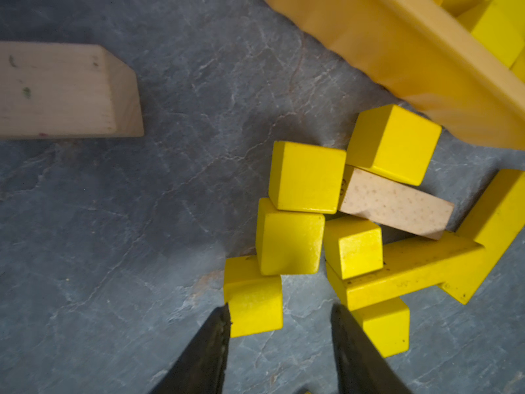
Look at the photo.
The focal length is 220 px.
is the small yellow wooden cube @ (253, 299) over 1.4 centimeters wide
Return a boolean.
True

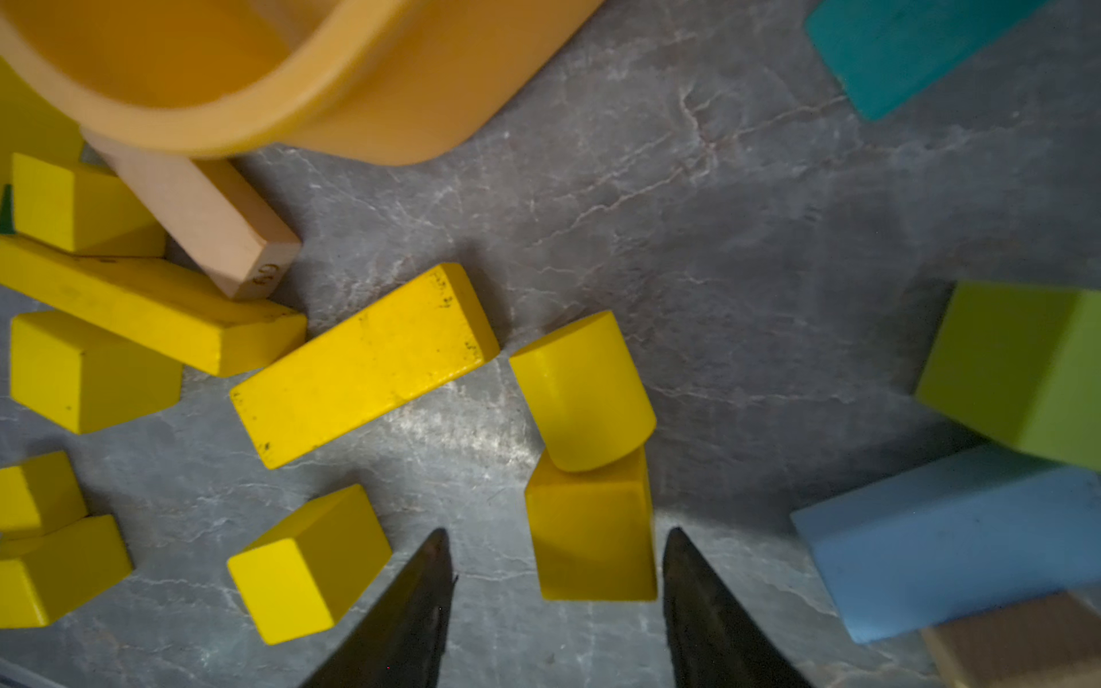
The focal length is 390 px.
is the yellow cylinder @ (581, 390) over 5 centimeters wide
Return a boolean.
False

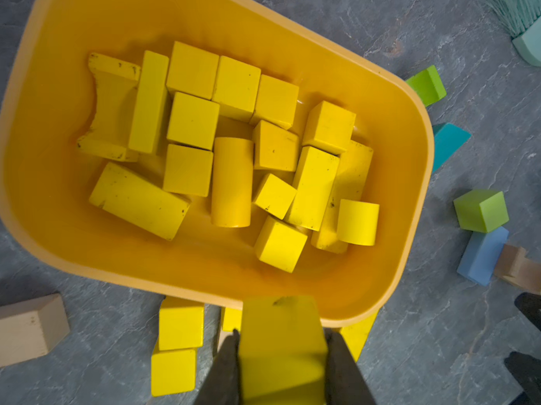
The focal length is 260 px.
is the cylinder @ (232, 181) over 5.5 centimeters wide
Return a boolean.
False

